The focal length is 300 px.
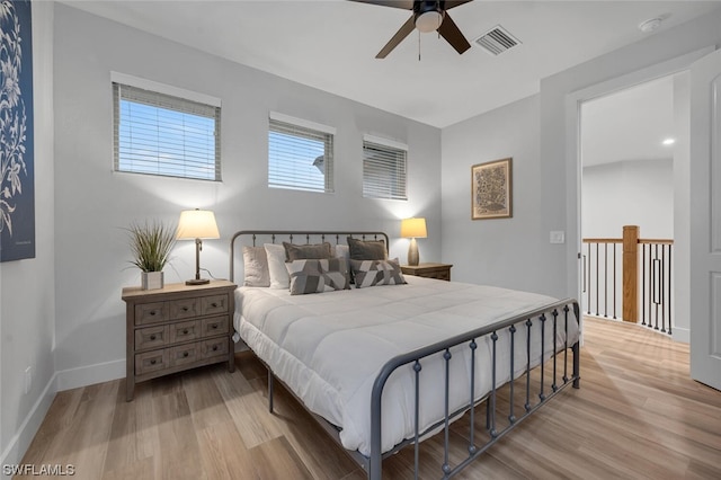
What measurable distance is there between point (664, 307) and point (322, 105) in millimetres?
5123

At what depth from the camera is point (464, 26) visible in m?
2.54

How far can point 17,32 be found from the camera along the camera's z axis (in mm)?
1565

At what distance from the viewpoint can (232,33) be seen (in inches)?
104

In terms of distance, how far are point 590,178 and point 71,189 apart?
9137mm

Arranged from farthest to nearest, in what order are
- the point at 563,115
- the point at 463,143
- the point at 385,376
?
the point at 463,143 > the point at 563,115 > the point at 385,376

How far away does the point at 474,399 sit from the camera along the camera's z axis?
1.47 m

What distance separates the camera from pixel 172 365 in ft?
7.61

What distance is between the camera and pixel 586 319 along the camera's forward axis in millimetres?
4301

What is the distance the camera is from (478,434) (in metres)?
1.78

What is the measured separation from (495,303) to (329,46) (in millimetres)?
2652

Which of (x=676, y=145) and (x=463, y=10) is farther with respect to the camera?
(x=676, y=145)

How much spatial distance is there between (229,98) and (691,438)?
431 cm

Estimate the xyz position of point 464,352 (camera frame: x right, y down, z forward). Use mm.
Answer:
(501, 538, 1448)

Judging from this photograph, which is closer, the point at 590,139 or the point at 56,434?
the point at 56,434

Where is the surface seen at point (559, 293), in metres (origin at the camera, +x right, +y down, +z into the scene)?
(2.18, 0.59, 3.31)

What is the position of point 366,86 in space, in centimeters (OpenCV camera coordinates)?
(7, -180, 354)

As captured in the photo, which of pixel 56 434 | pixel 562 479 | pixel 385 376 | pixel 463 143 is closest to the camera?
pixel 385 376

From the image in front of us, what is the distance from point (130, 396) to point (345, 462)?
1662 mm

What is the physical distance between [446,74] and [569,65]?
125 centimetres

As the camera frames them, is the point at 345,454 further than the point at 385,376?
Yes

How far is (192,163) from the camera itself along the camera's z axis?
9.38 ft

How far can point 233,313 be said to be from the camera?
260 centimetres
